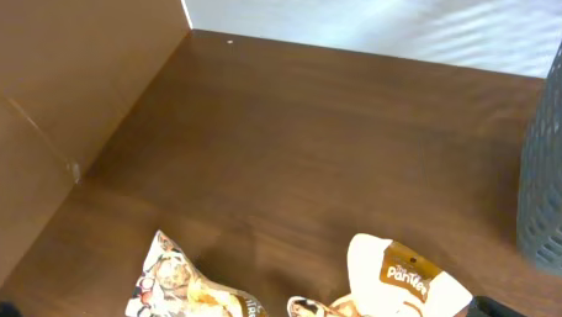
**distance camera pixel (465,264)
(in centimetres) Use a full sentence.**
Seen from the camera, pixel (465,264) lies at a depth of 51.7cm.

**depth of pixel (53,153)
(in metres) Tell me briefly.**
Pixel (53,153) lies at roughly 0.621m from the camera.

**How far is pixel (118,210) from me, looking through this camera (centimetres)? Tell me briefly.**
Pixel (118,210) sits 63.2cm from the camera.

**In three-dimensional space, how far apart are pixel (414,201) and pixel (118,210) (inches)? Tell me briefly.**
Going straight from pixel (414,201) to pixel (118,210) covers 18.0in.

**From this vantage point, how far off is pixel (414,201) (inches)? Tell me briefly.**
Pixel (414,201) appears at a camera distance of 22.8in.

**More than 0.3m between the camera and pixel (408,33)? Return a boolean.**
True

